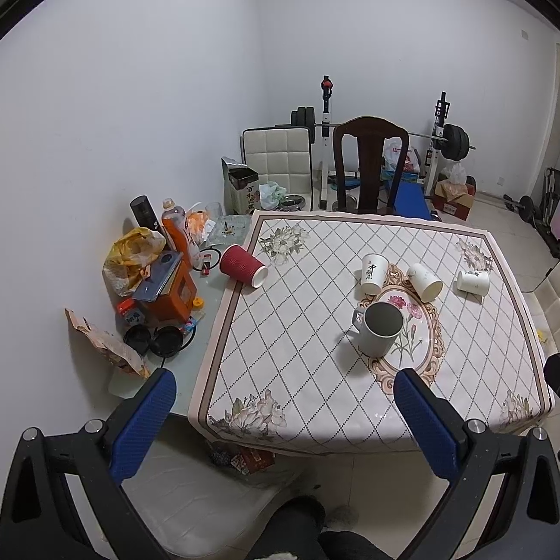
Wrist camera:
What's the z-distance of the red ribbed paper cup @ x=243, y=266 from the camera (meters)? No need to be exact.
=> around 0.66 m
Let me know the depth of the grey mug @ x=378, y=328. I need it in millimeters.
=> around 508 mm
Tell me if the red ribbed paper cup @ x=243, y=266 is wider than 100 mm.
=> no
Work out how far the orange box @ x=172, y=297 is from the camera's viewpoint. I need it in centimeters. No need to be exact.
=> around 57 cm
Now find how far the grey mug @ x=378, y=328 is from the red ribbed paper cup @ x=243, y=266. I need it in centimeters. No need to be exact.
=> around 36 cm
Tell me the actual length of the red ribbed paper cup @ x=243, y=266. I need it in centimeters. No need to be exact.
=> around 13 cm
